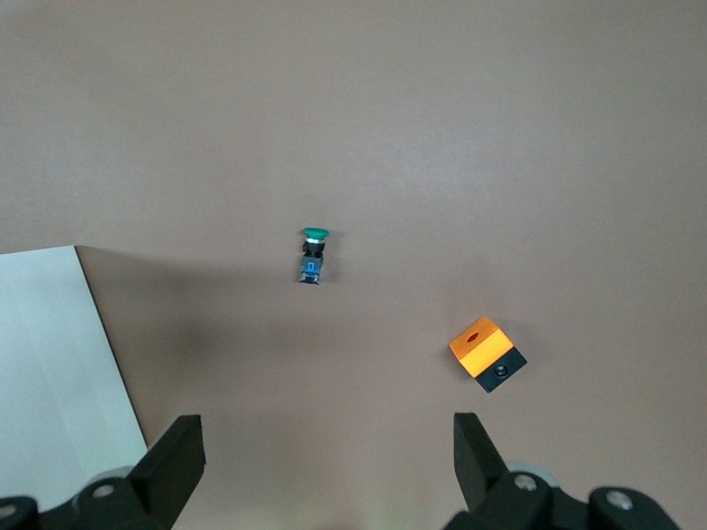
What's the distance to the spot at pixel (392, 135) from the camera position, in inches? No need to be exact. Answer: 24 in
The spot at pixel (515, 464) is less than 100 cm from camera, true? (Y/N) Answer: Y
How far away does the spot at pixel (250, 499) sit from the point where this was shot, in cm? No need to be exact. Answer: 71 cm
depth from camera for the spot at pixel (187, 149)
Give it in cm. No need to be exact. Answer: 63 cm
